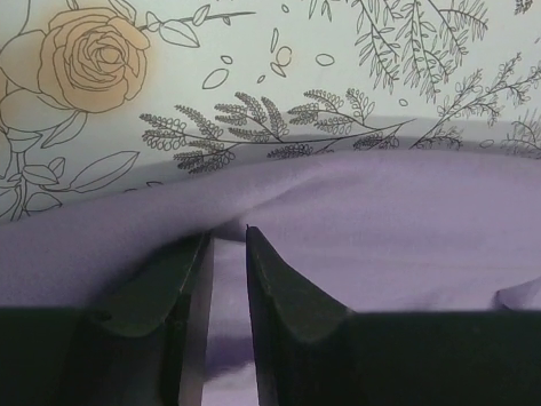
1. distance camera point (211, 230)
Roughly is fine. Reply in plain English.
It's about 0.14 m away.
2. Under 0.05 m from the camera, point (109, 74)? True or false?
false
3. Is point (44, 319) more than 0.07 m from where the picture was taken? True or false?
false
